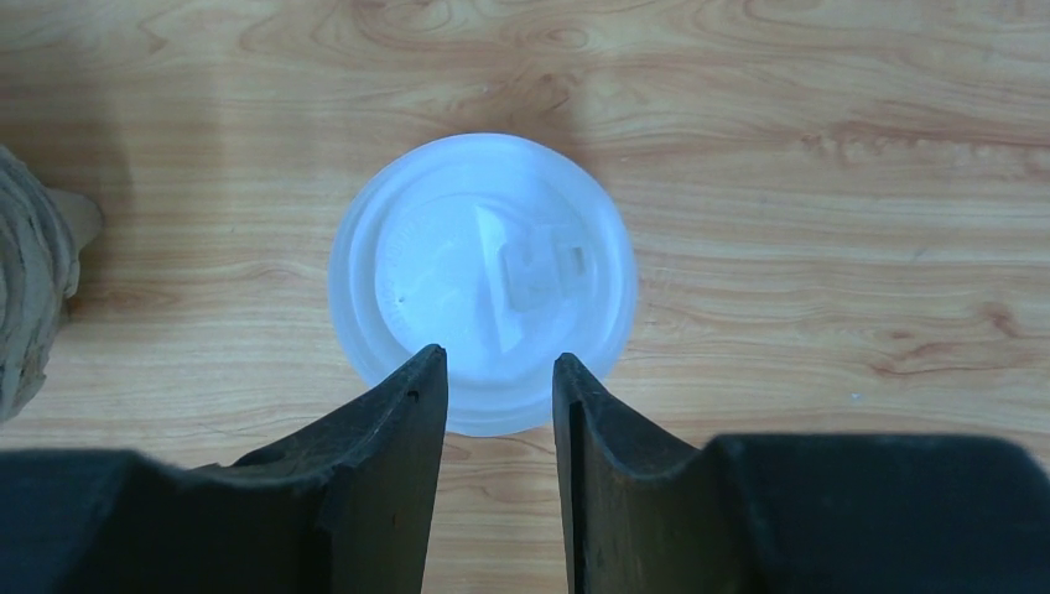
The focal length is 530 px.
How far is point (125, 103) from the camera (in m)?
0.182
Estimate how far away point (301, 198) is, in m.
0.190
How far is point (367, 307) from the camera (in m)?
0.164
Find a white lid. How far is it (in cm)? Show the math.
Pixel: (483, 260)
Edge pixels: (351, 206), (618, 356)
Span in the image = sqrt((618 - 351)^2 + (356 - 206)^2) = 306 px
Physical span: about 9.3 cm
Depth = focal length * physical span / span in the image = 530 * 9.3 / 306 = 16.1 cm
